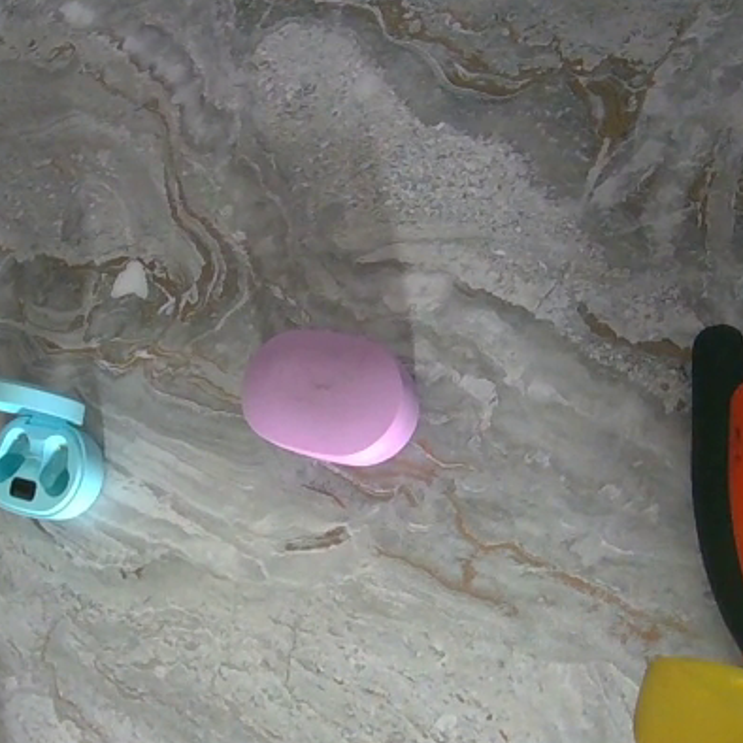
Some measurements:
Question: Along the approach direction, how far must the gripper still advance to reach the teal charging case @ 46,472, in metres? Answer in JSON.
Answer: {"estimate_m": 0.197}

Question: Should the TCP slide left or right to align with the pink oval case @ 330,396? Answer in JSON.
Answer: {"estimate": "right"}

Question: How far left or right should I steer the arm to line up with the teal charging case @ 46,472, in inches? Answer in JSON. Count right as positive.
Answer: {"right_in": -3.6}

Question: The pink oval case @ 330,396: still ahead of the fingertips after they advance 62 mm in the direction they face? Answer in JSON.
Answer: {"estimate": true}

